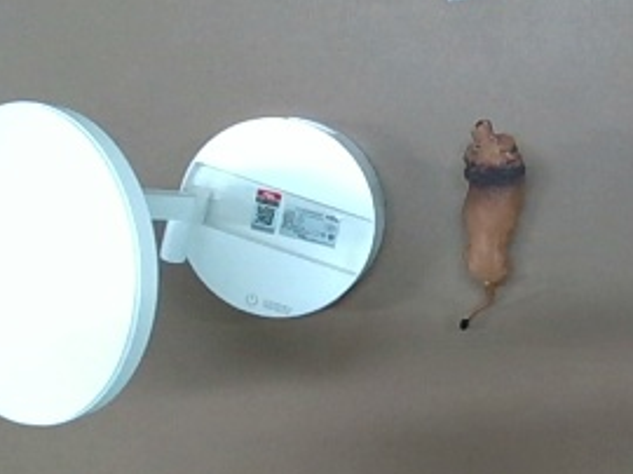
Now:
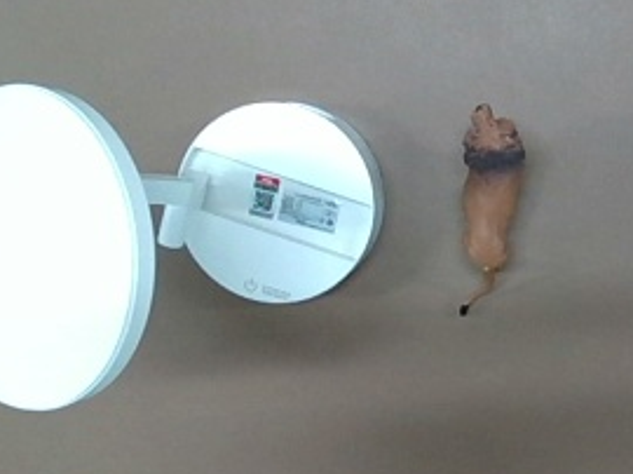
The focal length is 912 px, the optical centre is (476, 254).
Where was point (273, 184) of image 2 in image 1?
[274, 198]
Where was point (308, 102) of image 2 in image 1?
[309, 117]
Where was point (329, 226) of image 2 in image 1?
[330, 240]
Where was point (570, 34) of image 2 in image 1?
[570, 49]
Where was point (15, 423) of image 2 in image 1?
[16, 438]
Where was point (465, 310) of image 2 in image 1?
[466, 324]
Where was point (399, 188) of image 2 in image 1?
[400, 203]
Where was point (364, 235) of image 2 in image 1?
[365, 250]
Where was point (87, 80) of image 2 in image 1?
[90, 96]
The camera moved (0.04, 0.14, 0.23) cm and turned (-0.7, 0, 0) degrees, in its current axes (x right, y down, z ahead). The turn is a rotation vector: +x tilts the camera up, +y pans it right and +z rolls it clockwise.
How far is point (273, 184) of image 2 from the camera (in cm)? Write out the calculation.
In image 1: (274, 198)
Lens distortion: small
Corrected for the turn = (274, 198) rotated by (0.7, 0, 0) degrees = (274, 187)
Disparity in y = 187 - 184 = 3 px, too small to triangulate
Depth ~ 52.4 cm
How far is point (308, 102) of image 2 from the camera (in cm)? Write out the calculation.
In image 1: (309, 117)
Lens distortion: small
Corrected for the turn = (309, 117) rotated by (0.7, 0, 0) degrees = (309, 106)
Disparity in y = 106 - 102 = 4 px, too small to triangulate
Depth ~ 54.7 cm
